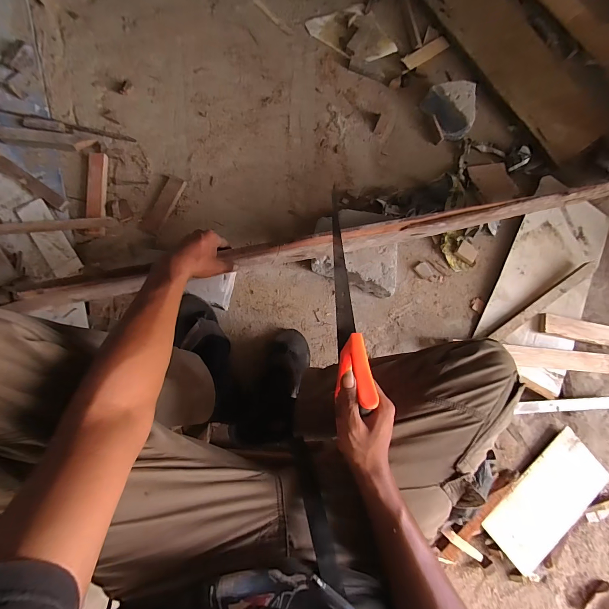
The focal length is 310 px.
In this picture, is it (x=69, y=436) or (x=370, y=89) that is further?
(x=370, y=89)

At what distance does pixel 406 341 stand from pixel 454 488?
397mm

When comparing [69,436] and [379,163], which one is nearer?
[69,436]

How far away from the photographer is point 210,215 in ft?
2.509

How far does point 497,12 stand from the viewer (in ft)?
2.955

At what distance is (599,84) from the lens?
2.919 feet

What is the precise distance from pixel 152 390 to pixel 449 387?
0.409m

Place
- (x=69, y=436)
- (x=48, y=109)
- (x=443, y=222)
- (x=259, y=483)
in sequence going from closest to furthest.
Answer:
(x=69, y=436) → (x=259, y=483) → (x=443, y=222) → (x=48, y=109)

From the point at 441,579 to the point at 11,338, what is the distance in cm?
51.7

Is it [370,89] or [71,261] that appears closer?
[71,261]

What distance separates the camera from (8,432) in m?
0.280

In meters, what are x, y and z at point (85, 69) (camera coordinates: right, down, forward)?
(-0.539, -0.577, 0.769)

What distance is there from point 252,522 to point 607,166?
4.102ft

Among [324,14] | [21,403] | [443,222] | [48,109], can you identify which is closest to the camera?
[21,403]

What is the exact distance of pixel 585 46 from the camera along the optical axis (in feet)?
3.052

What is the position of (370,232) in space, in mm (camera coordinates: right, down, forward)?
(133, -143, 625)

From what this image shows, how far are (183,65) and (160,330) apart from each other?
2.568 ft

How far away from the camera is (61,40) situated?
0.769m

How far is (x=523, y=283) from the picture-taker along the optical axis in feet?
2.725

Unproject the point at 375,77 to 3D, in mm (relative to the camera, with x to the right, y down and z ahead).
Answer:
(195, -625, 860)

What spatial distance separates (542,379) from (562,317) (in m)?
0.174

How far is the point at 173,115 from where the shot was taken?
0.786 m

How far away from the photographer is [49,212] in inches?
27.48
